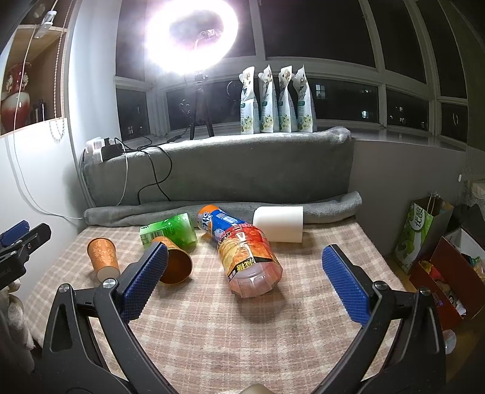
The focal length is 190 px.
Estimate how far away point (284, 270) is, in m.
0.308
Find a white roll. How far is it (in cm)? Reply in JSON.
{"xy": [282, 223], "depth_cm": 34.9}
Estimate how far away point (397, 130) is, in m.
1.041
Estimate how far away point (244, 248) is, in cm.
25.8
